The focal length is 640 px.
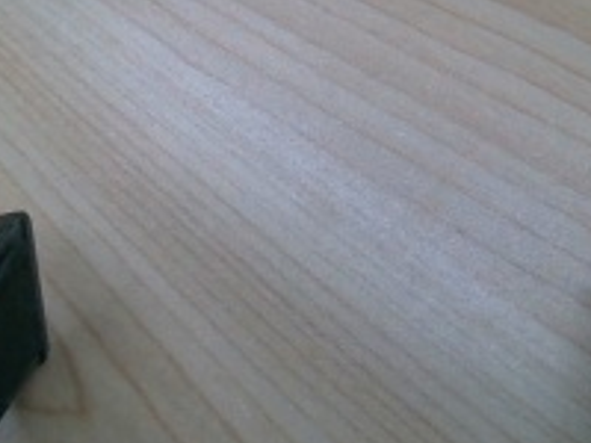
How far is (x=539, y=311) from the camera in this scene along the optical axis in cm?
10.5

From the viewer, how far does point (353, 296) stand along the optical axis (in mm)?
107

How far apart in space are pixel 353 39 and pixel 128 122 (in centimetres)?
4.6

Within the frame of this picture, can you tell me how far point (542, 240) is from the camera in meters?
0.110

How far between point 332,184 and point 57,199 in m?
0.048

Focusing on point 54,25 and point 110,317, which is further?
point 54,25

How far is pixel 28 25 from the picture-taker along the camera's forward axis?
127 millimetres

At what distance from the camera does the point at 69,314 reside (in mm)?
105

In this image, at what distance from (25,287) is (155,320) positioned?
1.13 inches

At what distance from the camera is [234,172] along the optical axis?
0.376 ft

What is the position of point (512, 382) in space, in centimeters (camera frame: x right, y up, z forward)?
(3.4, -2.5, 10.1)

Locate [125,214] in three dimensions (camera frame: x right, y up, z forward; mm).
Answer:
(-29, 1, 112)

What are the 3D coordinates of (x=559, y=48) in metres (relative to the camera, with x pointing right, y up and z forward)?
(0.052, 0.034, 0.124)

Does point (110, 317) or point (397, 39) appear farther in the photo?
point (397, 39)

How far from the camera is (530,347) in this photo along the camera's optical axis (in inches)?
4.06

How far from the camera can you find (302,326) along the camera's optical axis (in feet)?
0.345

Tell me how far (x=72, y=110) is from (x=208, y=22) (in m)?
0.032

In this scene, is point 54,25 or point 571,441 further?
point 54,25

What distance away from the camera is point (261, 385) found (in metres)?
0.102

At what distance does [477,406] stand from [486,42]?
2.73 inches

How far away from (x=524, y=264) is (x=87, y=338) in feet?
0.239
